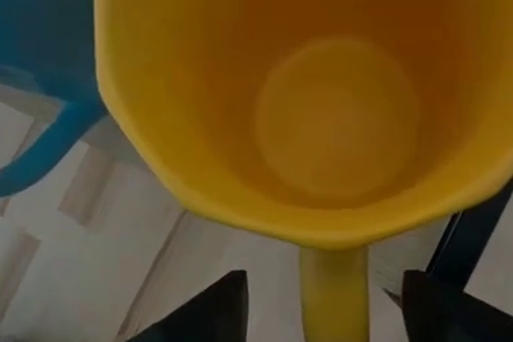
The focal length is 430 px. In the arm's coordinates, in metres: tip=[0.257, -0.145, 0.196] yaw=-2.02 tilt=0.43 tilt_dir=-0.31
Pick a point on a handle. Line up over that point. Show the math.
Handle: at (334, 268)
Going straight down, the gripper lands at: (331, 293)
Gap right in the picture ≈ 0.000 m
Gap up in the picture ≈ 0.007 m
Picture right, in the arm's axes = (cos(yaw), sin(yaw)) = (cos(-2.02), sin(-2.02)) = (-0.434, -0.901)
Picture up, in the arm's axes = (-sin(yaw), cos(yaw)) = (0.901, -0.434)
Move = gap right × picture right + gap up × picture up = 0.000 × (-0.434, -0.901) + 0.007 × (0.901, -0.434) = (0.006, -0.003) m
Goal = tip + move = (0.257, -0.145) + (0.006, -0.003) = (0.263, -0.148) m
Distance to move = √(0.006² + (-0.003)²) = 0.007 m
Already lined up (within 0.02 m)? 0.007 < 0.02, so yes
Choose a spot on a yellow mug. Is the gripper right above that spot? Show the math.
Yellow mug: at (334, 103)
Going straight down, the gripper lands at: (331, 293)
Gap right in the picture ≈ 0.003 m
Gap up in the picture ≈ 0.063 m
Picture right, in the arm's axes = (cos(yaw), sin(yaw)) = (cos(-2.02), sin(-2.02)) = (-0.434, -0.901)
Picture up, in the arm's axes = (-sin(yaw), cos(yaw)) = (0.901, -0.434)
Move = gap right × picture right + gap up × picture up = 0.003 × (-0.434, -0.901) + 0.063 × (0.901, -0.434) = (0.055, -0.030) m
Goal = tip + move = (0.257, -0.145) + (0.055, -0.030) = (0.312, -0.175) m
Distance to move = √(0.055² + (-0.030)²) = 0.063 m
Lined up (within 0.02 m)? 0.063 ≥ 0.02, so no
